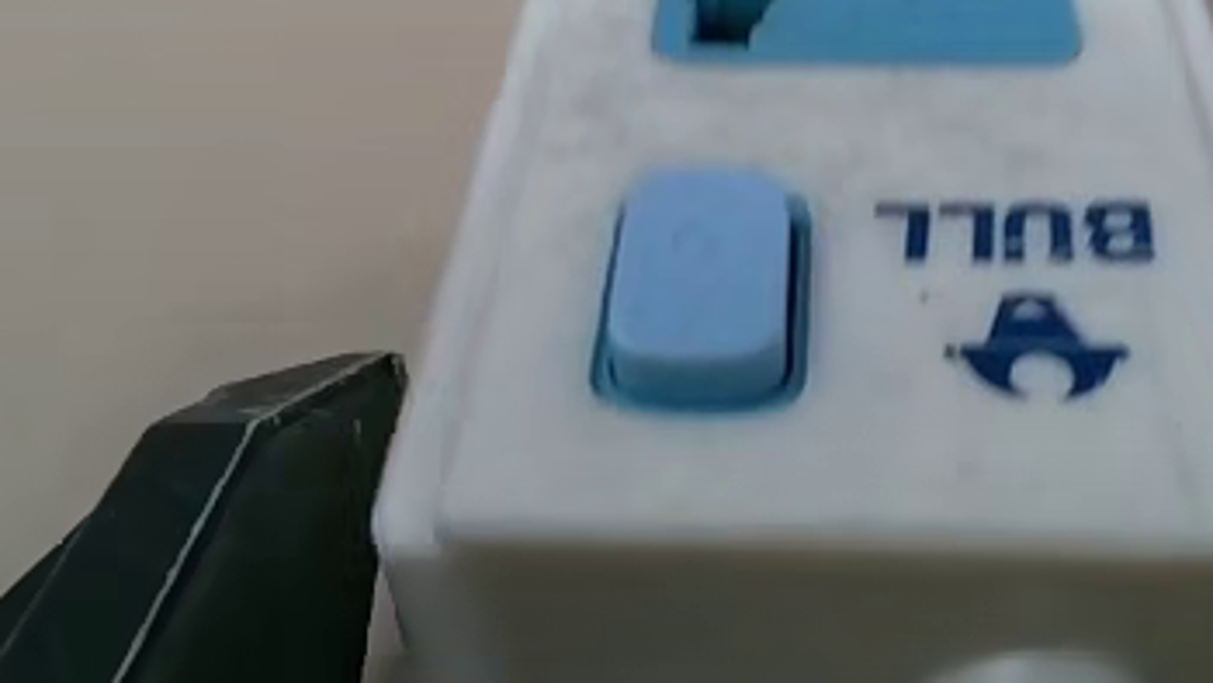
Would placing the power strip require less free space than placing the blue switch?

no

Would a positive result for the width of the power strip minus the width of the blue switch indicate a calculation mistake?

no

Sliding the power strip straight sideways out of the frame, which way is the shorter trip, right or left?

right

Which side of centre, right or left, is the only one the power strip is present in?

right

